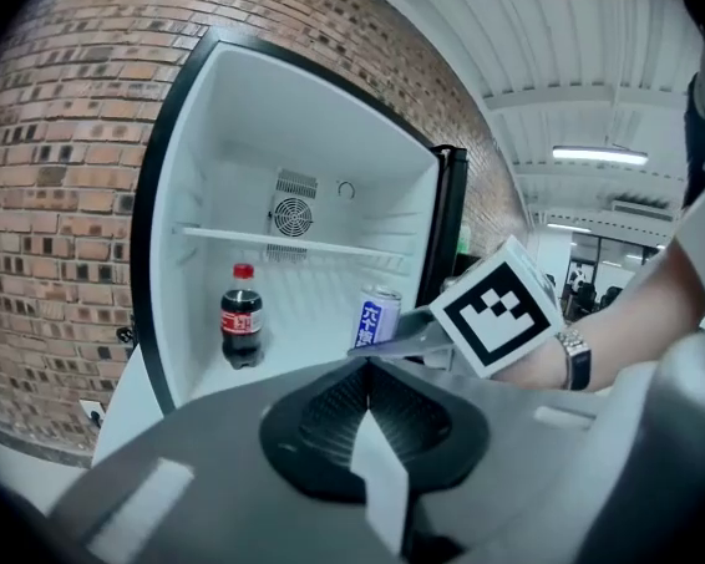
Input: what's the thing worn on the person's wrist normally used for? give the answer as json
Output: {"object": "watch", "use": "telling the time"}
Input: Along the viewing direction, how far away is pixel <344, 138> in metres? Tell me briefly.
Output: Depth: 0.263 meters.
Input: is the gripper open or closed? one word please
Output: closed
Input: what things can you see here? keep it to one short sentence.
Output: an open fridge with a bottle and a can inside, a brick wall, a black and white marker, a gripper, and someone's arm with a watch.
Input: Which is closer to where the photo was taken from, pixel <219, 366> or pixel <293, 233>? Answer in a sentence.
Output: It looks like pixel <219, 366> is nearer.
Input: Distance of the cola bottle at pixel <241, 316> from the lens in metres? Tell me briefly.
Output: 0.237 meters.
Input: Please compute the straight-line distance between the cola bottle at pixel <241, 316> and pixel <193, 347>. (Unit: metres) Answer in a sentence.
Output: I'd say 0.099 meters.
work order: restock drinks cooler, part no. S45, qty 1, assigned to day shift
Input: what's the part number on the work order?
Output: part no. S45
